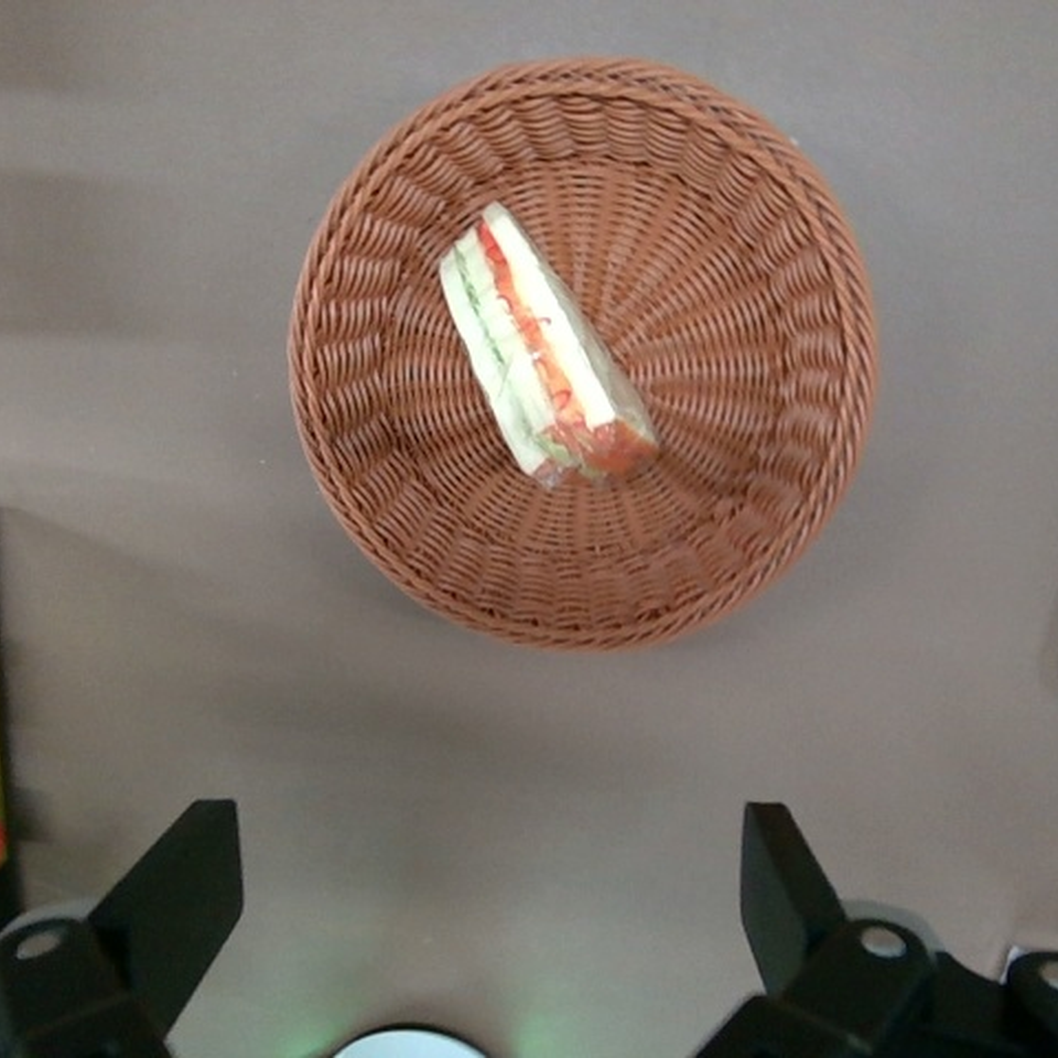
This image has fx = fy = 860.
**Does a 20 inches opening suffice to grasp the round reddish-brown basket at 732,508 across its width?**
Yes.

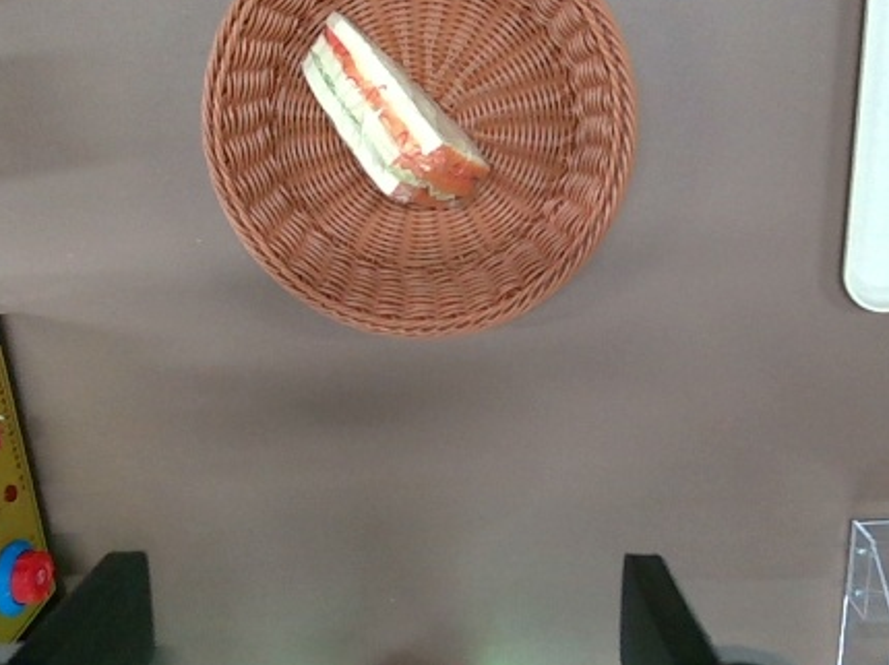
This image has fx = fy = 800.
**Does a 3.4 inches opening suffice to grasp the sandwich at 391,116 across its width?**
Yes.

